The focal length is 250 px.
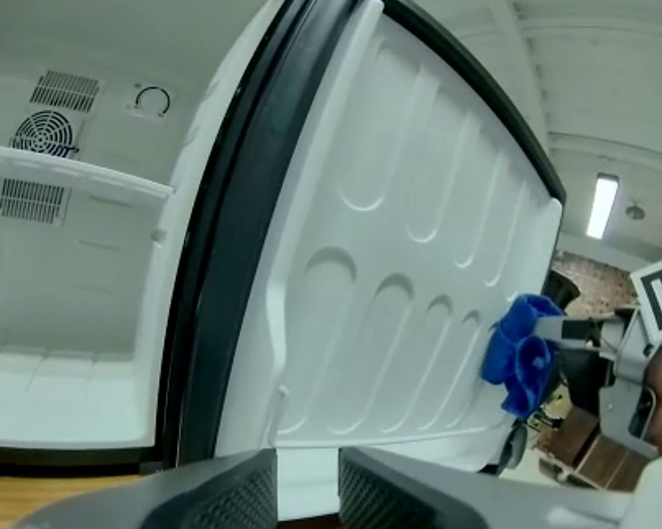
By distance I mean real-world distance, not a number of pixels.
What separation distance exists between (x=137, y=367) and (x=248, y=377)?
0.629 feet

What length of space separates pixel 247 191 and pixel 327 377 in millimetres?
140

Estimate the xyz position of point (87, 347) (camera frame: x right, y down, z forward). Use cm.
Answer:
(-32.1, 9.2, 22.6)

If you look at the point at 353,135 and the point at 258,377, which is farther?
the point at 353,135

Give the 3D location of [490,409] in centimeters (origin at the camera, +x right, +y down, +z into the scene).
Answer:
(22.7, 18.7, 27.6)

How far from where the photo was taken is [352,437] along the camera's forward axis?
0.19 meters

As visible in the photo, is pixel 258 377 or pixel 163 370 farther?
pixel 163 370

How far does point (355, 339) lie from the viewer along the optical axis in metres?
0.18

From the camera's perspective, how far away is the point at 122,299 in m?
0.28

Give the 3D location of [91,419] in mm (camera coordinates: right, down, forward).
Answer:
(-215, 127, 133)

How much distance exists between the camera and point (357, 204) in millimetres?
169

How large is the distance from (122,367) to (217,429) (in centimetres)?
19.3

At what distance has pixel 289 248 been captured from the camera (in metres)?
0.13

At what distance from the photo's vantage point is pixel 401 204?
185 mm

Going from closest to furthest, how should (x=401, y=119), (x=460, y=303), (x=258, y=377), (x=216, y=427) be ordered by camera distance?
(x=258, y=377), (x=216, y=427), (x=401, y=119), (x=460, y=303)

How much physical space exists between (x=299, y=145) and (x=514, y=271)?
0.28m

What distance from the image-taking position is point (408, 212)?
0.19 m

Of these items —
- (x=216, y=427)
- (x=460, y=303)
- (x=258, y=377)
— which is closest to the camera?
(x=258, y=377)

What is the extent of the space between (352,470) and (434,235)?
181 mm

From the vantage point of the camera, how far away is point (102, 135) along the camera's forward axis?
9.44 inches

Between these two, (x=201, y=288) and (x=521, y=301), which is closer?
(x=201, y=288)

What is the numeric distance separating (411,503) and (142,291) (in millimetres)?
386

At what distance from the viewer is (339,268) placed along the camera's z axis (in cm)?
16.8
